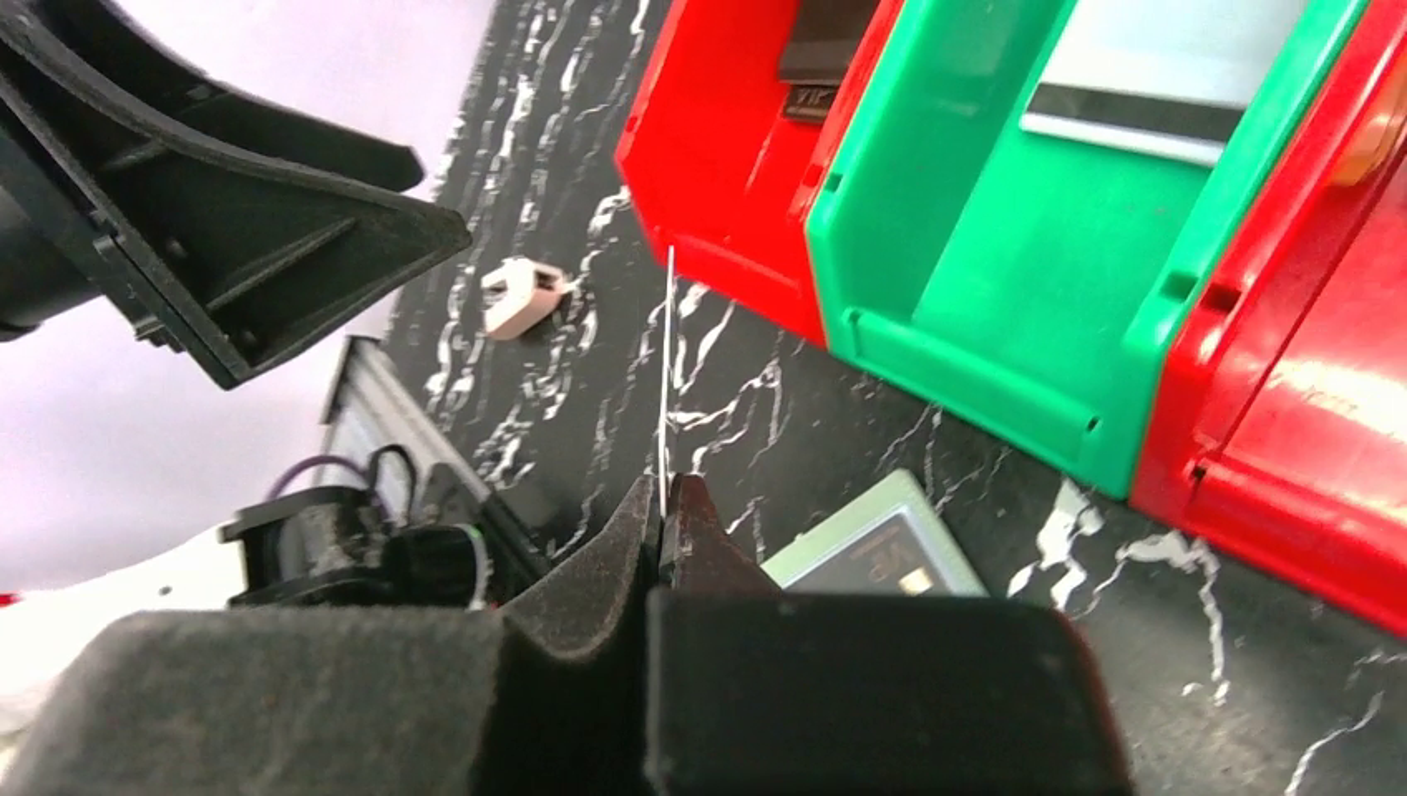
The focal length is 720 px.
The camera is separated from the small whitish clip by 46.3 centimetres.
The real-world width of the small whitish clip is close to 4.3 centimetres.
